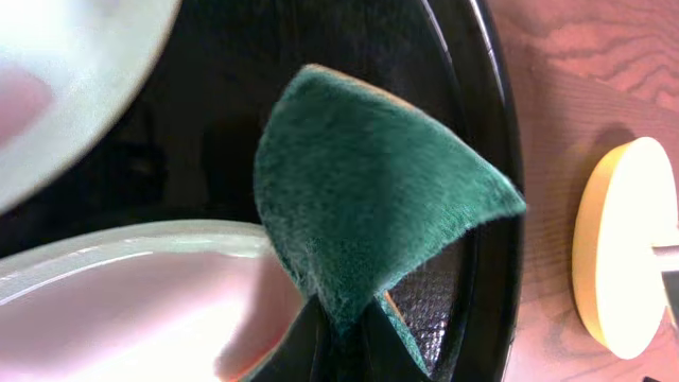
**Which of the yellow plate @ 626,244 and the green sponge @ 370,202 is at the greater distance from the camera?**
the yellow plate

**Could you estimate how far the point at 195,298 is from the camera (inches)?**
approximately 4.5 in

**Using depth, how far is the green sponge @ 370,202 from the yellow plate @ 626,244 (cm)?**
approximately 33.3 cm

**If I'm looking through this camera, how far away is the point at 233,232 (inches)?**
approximately 4.4 in

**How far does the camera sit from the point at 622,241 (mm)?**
approximately 299 mm

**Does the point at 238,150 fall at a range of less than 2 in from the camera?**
nope

